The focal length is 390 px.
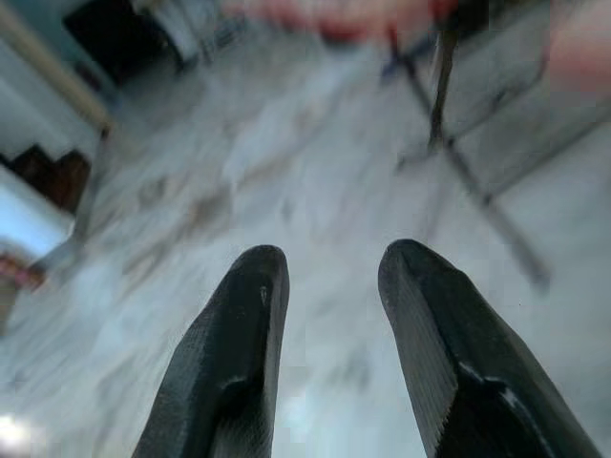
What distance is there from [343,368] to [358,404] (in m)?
0.09

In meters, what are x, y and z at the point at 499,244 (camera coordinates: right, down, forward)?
(0.471, 0.034, 0.952)

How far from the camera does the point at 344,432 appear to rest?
0.85 meters

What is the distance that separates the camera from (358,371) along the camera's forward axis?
91.3 centimetres

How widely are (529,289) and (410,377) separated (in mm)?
925

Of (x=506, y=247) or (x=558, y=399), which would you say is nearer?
(x=558, y=399)

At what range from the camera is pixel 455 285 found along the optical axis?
0.07 meters

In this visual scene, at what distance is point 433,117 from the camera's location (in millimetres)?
888

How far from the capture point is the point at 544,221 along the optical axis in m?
0.94

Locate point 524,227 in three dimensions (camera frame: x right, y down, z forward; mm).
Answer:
(533, -9, 952)

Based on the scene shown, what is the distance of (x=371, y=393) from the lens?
870 millimetres

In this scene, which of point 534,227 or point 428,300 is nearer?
point 428,300

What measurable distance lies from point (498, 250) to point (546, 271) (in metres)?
0.11

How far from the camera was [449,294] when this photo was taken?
0.07 metres

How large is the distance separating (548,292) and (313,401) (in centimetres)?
58.9

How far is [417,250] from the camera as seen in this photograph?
88mm

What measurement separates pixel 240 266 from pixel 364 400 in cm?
88.1

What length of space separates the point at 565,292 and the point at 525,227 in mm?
183

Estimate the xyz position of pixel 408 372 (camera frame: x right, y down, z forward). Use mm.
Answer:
(22, 31, 84)

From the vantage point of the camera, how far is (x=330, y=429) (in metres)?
0.86
